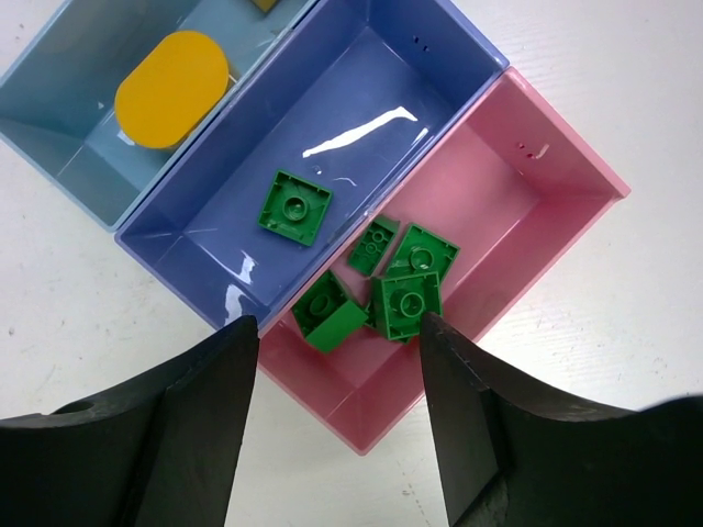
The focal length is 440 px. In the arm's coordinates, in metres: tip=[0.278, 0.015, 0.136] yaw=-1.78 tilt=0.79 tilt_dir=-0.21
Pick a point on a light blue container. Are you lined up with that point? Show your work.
Light blue container: pixel (57, 92)
Where the gripper would land if lowered straight down: (344, 290)
Offset right in the image ≈ -0.132 m
Offset up in the image ≈ 0.099 m
Image right, in the arm's axes = (cos(yaw), sin(yaw)) = (cos(-1.78), sin(-1.78)) = (-0.208, -0.978)
Image up, in the arm's axes = (-sin(yaw), cos(yaw)) = (0.978, -0.208)
Move = offset right × image right + offset up × image up = -0.132 × (-0.208, -0.978) + 0.099 × (0.978, -0.208) = (0.124, 0.109) m
New position = tip + move = (0.278, 0.015) + (0.124, 0.109) = (0.402, 0.124) m
Distance to move = √(0.124² + 0.109²) = 0.165 m
Lined up (within 0.02 m)? 0.165 ≥ 0.02, so no
